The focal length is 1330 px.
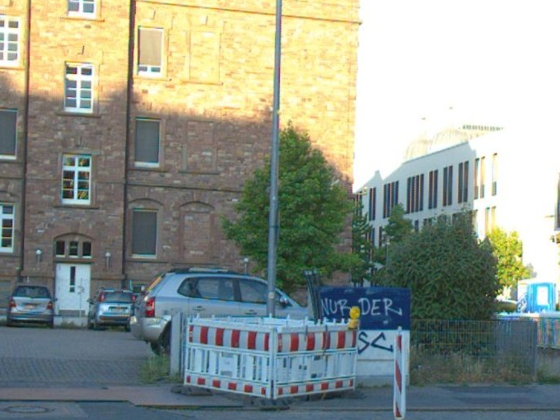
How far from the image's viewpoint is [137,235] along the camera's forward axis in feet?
195

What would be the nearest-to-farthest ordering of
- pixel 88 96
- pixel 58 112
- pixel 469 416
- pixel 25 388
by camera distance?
1. pixel 469 416
2. pixel 25 388
3. pixel 58 112
4. pixel 88 96

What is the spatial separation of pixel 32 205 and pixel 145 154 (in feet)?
17.6

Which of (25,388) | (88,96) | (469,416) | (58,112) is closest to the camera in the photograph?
(469,416)

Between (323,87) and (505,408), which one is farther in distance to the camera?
(323,87)

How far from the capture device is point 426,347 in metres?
25.3

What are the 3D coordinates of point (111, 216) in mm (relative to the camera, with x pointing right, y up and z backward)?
(-7209, -291, -58143)

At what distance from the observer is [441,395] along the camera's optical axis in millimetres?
20689

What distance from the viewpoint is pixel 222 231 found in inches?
2348

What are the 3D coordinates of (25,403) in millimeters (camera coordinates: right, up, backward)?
(-3363, -2467, -17979)

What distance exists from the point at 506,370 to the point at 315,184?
28690 mm

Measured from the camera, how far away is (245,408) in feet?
60.8

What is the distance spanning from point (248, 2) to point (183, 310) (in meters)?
39.0

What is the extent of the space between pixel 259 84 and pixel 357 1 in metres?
5.94

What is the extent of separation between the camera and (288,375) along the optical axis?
750 inches

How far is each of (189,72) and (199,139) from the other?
9.42 ft

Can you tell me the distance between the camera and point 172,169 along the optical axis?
195 ft

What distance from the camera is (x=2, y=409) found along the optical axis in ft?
56.9

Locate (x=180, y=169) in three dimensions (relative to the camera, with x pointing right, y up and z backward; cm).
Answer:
(-433, 170, -5941)

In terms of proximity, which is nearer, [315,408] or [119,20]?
[315,408]

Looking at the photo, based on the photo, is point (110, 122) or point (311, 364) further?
point (110, 122)

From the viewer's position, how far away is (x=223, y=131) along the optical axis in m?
60.0

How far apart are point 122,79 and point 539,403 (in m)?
41.1
